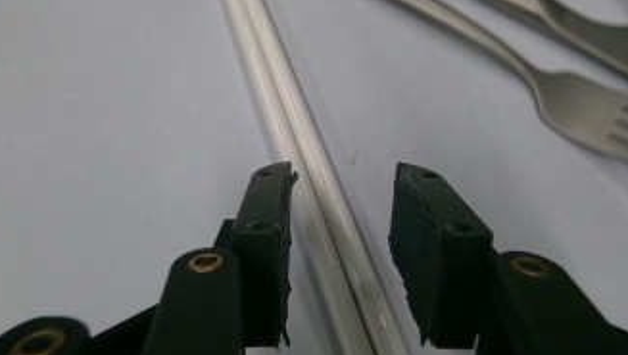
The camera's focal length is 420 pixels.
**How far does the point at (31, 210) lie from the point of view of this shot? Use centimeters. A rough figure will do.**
Maybe 12 cm.

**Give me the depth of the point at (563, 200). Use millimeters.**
The camera is 124 mm from the point at (563, 200).

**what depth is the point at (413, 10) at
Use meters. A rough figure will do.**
Depth: 0.14 m.

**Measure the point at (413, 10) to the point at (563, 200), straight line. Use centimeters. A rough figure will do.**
8 cm or so.

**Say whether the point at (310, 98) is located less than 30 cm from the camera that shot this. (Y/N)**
Y.

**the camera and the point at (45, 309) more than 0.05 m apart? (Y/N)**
Y.

